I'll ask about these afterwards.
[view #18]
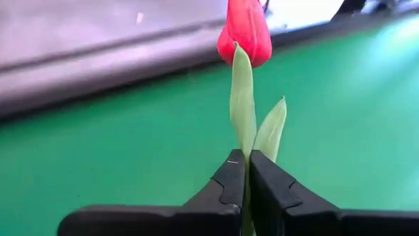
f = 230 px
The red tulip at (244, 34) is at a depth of 11.7 centimetres.
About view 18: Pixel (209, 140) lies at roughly 21.2 centimetres from the camera.
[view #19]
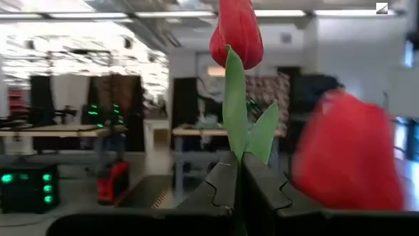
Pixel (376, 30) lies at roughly 385.7 centimetres from the camera.
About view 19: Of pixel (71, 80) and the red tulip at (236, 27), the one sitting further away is pixel (71, 80).
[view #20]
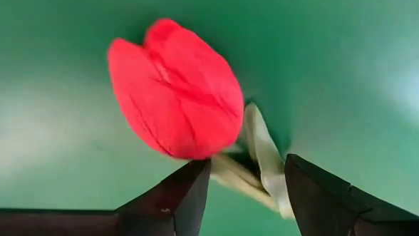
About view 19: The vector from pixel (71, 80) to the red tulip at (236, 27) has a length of 412.4 centimetres.
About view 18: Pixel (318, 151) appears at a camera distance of 21.7 centimetres.
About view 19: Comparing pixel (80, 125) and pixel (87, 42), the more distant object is pixel (87, 42).
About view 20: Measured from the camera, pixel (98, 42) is 7.6 centimetres away.
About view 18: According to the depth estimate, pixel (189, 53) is 26.5 centimetres from the camera.
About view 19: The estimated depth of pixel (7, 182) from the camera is 267.3 centimetres.
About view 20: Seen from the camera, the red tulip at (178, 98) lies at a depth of 7.8 centimetres.
